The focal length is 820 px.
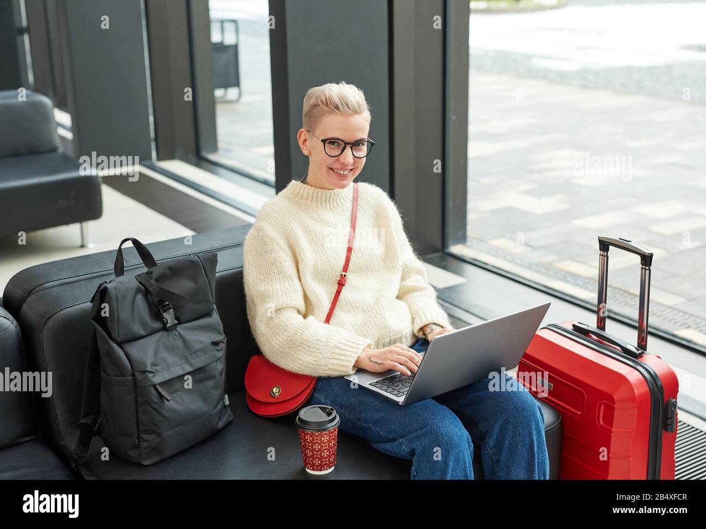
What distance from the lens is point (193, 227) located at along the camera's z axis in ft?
17.0

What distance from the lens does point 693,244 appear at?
3307 millimetres

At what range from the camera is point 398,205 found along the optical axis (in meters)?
4.22

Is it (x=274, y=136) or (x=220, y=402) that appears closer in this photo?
(x=220, y=402)

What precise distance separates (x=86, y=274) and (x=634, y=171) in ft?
7.85

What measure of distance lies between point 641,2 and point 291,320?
213cm

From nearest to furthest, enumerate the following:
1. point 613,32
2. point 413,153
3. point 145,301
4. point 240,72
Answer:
point 145,301 → point 613,32 → point 413,153 → point 240,72

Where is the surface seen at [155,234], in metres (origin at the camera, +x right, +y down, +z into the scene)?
(-1.21, -0.18, 5.01)

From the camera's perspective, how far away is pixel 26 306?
2059mm

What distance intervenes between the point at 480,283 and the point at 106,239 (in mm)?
2338

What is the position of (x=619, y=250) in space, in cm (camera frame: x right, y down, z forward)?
(123, -7, 376)

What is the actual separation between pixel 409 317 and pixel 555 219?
6.10ft

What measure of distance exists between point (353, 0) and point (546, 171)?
4.06 feet

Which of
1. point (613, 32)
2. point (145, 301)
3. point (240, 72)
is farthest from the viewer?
point (240, 72)

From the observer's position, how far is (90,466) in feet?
6.49

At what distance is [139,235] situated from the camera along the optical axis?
505cm

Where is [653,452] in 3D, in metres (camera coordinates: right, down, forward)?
(0.80, 0.50, 2.17)

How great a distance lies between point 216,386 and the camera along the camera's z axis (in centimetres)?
205

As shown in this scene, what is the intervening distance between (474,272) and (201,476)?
101 inches

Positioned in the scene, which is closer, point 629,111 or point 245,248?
point 245,248

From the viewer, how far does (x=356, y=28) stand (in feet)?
12.6

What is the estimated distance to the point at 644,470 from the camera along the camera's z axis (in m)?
2.17

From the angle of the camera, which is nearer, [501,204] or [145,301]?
[145,301]
